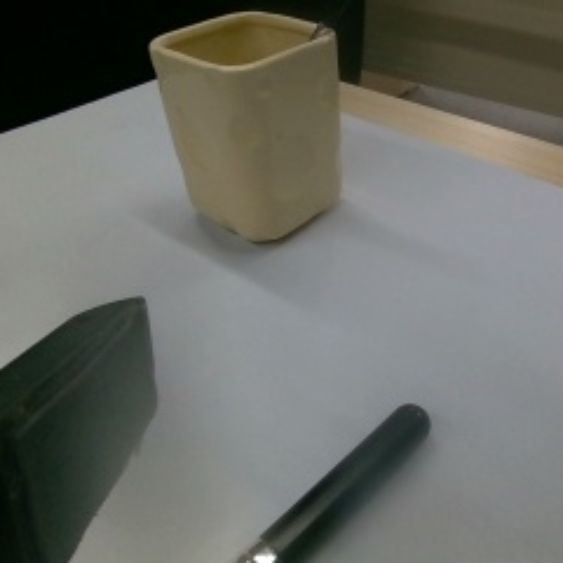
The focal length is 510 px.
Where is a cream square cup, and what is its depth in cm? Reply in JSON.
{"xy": [247, 76], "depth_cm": 23.9}
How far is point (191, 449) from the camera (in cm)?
21.0
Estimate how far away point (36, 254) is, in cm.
31.1
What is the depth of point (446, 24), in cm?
142.0
